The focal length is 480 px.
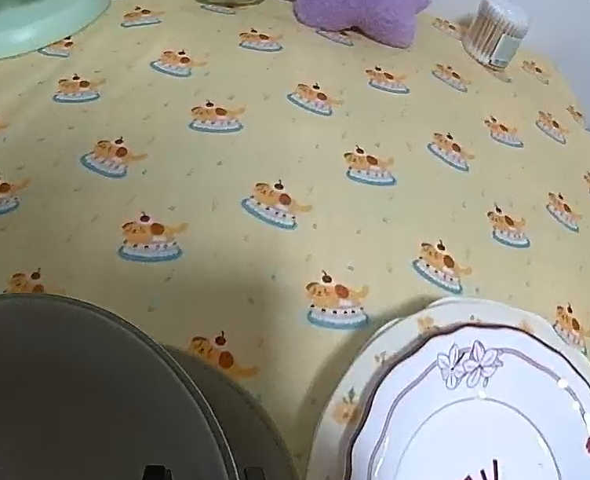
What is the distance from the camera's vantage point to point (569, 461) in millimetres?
223

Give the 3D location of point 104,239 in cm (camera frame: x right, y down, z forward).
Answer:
(-11.3, -0.3, 27.6)

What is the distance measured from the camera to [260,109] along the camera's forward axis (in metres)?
0.364

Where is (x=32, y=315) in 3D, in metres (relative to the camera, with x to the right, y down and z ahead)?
(-0.067, 0.017, 0.110)

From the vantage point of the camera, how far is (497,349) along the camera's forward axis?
23.2 centimetres

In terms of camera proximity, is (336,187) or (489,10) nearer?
(336,187)

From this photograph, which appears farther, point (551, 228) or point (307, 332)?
point (551, 228)

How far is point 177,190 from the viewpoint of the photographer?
306 millimetres

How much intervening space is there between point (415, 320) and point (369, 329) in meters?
0.044

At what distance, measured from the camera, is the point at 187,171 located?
1.040ft

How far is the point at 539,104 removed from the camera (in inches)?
18.58

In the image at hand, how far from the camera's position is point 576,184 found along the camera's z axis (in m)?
0.411

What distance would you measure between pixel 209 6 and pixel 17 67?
194mm

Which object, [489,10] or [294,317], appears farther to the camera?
[489,10]

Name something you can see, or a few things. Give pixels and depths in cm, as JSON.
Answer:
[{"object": "grey bowl", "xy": [32, 474], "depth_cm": 11.7}, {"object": "stacked plates", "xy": [487, 474], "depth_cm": 21.7}]

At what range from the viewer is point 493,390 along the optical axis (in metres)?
0.236

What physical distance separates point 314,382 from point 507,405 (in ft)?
0.360

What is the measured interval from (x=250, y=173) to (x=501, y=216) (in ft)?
0.636
